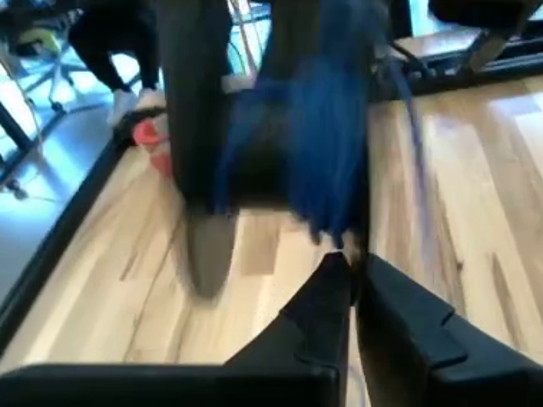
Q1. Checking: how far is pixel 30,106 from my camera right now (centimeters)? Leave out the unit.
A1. 349.8

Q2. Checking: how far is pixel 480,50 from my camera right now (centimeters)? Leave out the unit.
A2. 57.3

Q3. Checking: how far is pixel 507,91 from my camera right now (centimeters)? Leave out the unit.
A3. 56.1

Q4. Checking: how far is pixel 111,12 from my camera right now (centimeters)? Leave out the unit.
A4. 260.3

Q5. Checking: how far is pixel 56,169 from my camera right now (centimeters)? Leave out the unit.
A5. 284.0

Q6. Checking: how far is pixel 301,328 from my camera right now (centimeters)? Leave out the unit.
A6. 6.9

